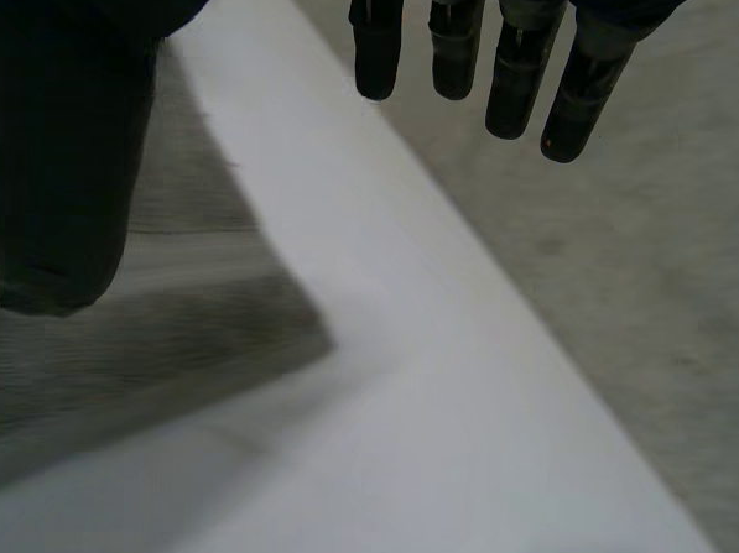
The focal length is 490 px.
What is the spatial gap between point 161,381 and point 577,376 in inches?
21.58

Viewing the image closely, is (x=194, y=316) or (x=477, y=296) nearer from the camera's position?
(x=194, y=316)

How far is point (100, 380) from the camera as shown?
0.692 ft

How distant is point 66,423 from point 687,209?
2.032ft

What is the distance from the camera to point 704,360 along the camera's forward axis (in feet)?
1.86

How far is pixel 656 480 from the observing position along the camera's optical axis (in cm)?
59.7

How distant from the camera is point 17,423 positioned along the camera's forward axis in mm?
180

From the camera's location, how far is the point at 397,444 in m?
0.31

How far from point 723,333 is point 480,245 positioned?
29.5cm

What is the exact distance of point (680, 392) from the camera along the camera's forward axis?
586mm

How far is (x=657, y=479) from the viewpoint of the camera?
602 mm

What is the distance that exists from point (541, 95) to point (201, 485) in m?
0.60

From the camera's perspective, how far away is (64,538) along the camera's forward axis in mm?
170

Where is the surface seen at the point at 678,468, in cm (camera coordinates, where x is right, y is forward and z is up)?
(37.4, 59.7, -23.2)

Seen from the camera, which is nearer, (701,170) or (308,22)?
(701,170)

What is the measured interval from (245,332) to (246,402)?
45mm

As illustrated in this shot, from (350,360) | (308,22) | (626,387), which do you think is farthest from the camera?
(308,22)

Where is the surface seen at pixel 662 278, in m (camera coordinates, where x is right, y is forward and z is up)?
(0.345, 0.579, -0.003)

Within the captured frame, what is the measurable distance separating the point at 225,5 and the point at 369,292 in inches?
16.57

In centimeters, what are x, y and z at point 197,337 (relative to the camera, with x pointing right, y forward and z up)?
(-9.2, 25.8, -3.2)

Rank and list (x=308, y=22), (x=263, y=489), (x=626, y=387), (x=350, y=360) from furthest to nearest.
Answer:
(x=308, y=22)
(x=626, y=387)
(x=350, y=360)
(x=263, y=489)

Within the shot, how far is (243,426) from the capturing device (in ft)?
0.80
